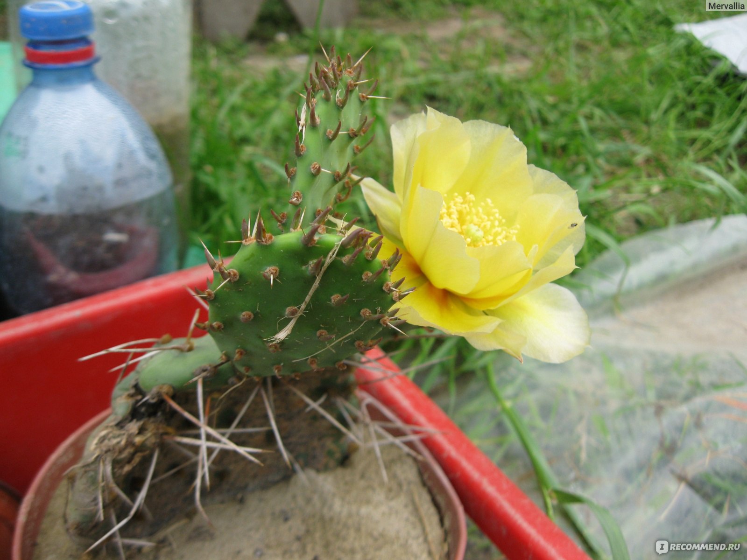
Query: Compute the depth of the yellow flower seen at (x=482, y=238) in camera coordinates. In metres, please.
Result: 0.259 metres
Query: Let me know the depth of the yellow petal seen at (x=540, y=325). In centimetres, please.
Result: 24.6 centimetres
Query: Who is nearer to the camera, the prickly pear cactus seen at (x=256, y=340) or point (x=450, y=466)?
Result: The prickly pear cactus seen at (x=256, y=340)
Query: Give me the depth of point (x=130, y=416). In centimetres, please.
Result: 26.6 centimetres
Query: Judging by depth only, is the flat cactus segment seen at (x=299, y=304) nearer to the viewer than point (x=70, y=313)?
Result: Yep
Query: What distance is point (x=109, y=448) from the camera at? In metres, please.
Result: 0.257 metres
